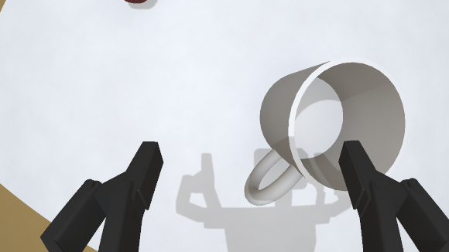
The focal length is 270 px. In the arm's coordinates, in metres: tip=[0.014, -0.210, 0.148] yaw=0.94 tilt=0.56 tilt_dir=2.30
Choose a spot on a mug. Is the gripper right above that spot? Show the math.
Mug: at (329, 122)
Spot straight below the gripper: (235, 128)
Error right in the picture ≈ 0.081 m
Error up in the picture ≈ 0.004 m
Picture right, in the arm's axes = (cos(yaw), sin(yaw)) = (cos(0.94), sin(0.94)) = (0.590, 0.808)
Picture up, in the arm's axes = (-sin(yaw), cos(yaw)) = (-0.808, 0.590)
Move = error right × picture right + error up × picture up = 0.081 × (0.590, 0.808) + 0.004 × (-0.808, 0.590) = (0.045, 0.068) m
New position = tip + move = (0.014, -0.210) + (0.045, 0.068) = (0.059, -0.142) m
Length of the move = √(0.045² + 0.068²) = 0.082 m
Lined up (within 0.02 m)? 0.082 ≥ 0.02, so no
